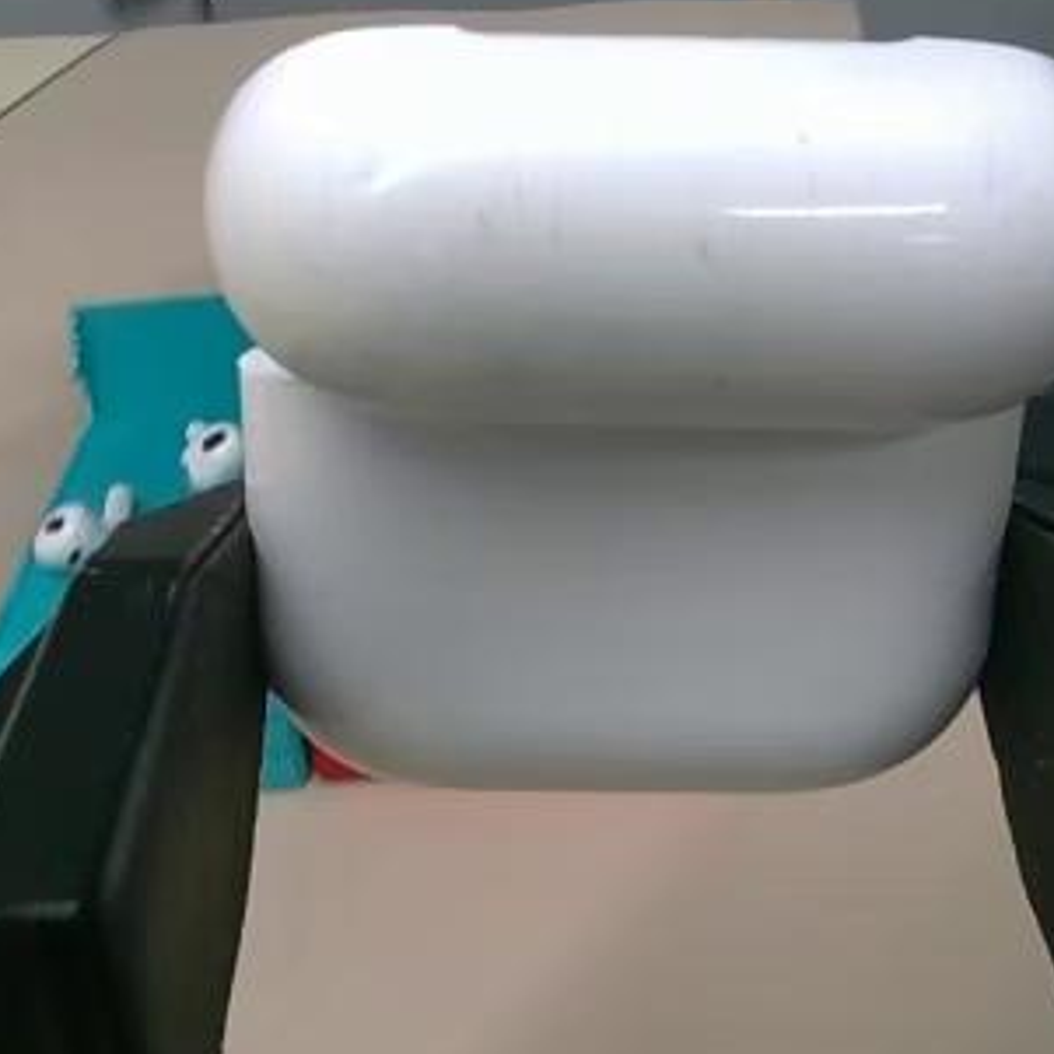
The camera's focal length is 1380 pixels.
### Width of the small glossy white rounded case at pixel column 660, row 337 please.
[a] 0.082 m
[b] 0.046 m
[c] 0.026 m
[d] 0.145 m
[b] 0.046 m

